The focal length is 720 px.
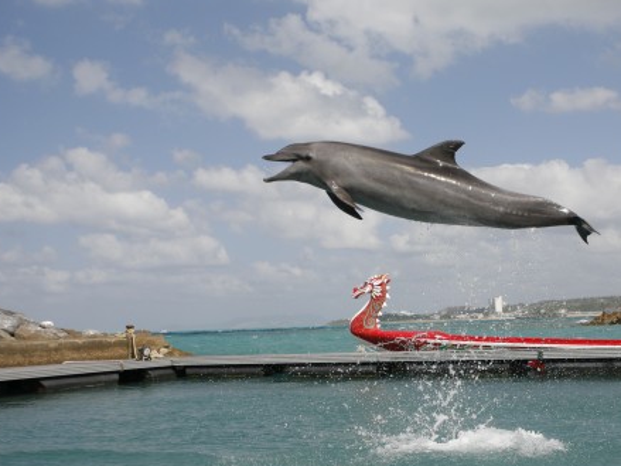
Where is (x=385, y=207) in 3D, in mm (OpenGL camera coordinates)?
(524, 172, -4914)

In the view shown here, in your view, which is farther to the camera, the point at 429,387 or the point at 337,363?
the point at 337,363

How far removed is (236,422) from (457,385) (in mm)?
8984

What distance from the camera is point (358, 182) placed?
4.89 metres

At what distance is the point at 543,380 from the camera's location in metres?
24.1

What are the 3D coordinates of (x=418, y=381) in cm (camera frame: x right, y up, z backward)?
(386, -531, -2511)

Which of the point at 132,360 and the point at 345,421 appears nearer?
the point at 345,421

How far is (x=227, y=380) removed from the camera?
2867 centimetres

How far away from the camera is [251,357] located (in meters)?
30.0

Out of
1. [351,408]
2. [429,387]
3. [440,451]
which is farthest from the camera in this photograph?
[429,387]

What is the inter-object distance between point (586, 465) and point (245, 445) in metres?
6.71

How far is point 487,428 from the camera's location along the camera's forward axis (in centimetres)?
1484

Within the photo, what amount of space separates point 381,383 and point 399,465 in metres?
13.1

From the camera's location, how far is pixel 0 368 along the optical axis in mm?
27066

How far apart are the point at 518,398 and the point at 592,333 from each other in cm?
5229

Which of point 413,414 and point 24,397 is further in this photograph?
point 24,397

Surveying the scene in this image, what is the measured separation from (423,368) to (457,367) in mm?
1305

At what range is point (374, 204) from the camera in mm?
4952

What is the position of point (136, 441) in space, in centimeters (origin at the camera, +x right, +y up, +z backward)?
(-368, -449, -1582)

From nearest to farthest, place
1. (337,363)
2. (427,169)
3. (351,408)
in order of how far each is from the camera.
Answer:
1. (427,169)
2. (351,408)
3. (337,363)

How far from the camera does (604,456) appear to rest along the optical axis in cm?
1172

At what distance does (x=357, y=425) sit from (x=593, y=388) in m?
9.07

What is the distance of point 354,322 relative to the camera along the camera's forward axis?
2911cm
